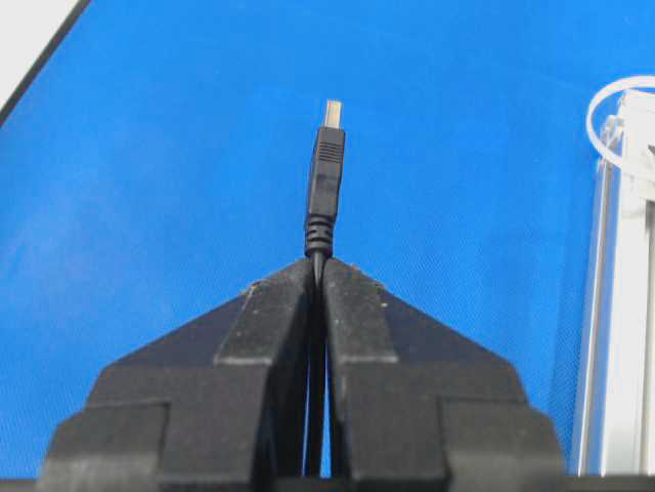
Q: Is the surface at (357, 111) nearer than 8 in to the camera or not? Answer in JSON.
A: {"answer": false}
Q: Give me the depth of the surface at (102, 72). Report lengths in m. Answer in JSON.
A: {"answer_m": 0.328}
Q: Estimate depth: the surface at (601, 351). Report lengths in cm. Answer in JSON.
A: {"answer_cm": 24.5}
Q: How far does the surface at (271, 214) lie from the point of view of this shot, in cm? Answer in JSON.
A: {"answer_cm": 29.0}
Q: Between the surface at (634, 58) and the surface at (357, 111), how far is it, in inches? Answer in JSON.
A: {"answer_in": 6.0}
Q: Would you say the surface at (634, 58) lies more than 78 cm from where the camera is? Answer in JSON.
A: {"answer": false}
